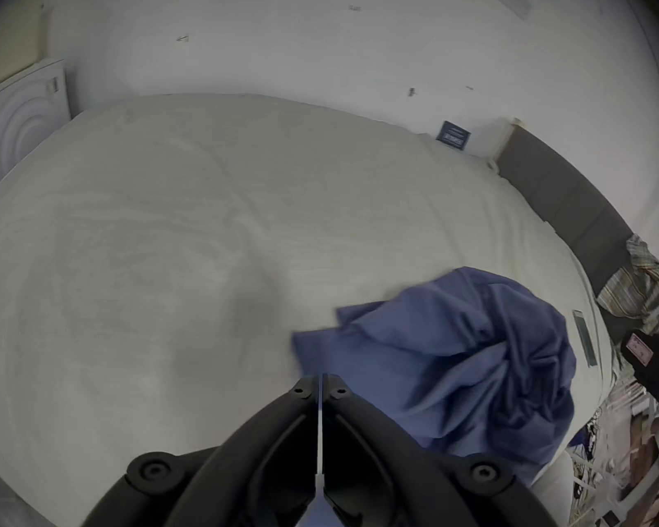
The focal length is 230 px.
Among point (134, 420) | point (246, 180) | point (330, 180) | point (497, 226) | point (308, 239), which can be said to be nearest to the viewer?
point (134, 420)

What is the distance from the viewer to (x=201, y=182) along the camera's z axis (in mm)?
291

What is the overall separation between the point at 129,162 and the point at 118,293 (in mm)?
281

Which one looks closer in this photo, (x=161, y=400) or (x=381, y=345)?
(x=161, y=400)

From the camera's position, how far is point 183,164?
311mm

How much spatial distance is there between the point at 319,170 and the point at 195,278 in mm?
282

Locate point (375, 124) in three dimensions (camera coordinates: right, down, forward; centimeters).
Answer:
(17.8, -52.3, 77.8)

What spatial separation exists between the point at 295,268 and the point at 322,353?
96 millimetres

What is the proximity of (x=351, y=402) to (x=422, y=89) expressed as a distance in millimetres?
1181

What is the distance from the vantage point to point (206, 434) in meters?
0.126

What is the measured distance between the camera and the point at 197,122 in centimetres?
43.6

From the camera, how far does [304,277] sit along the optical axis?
0.240m

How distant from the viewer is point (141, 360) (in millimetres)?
142

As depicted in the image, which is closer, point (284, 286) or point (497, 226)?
point (284, 286)

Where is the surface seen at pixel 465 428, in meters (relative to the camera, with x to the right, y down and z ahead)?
(0.125, 0.146, 0.153)

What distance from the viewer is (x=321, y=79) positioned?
76.6 cm

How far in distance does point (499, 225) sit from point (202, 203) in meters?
0.629

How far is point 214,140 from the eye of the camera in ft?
1.258

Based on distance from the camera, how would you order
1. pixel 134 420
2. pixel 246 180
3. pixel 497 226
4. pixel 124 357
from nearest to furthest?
pixel 134 420 → pixel 124 357 → pixel 246 180 → pixel 497 226

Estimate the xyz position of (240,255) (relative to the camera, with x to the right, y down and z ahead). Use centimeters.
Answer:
(-9.4, -0.9, 23.4)

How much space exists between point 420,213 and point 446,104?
0.901m

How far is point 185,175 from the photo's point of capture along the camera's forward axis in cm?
29.4
